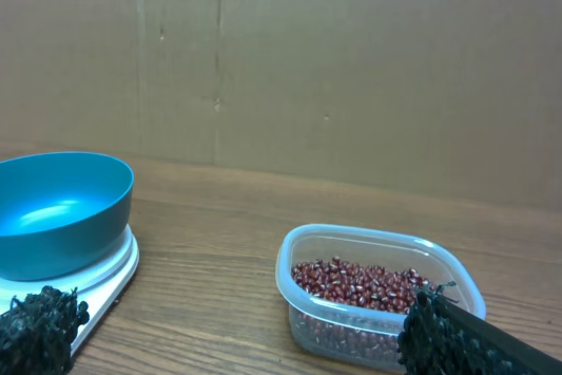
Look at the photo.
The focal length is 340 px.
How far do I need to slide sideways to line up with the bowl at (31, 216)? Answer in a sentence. The left/right gap between the gripper fingers and the bowl at (31, 216) measures 237 mm left.
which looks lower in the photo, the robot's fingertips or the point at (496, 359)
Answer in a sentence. In the photo, the point at (496, 359) appears lower than the robot's fingertips.
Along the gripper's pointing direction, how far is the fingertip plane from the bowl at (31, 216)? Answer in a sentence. Along where the gripper points, the separation between its tips and the bowl at (31, 216) is 252 mm.
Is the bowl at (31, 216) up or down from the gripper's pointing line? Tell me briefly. Go down.
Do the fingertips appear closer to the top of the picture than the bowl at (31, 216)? No.
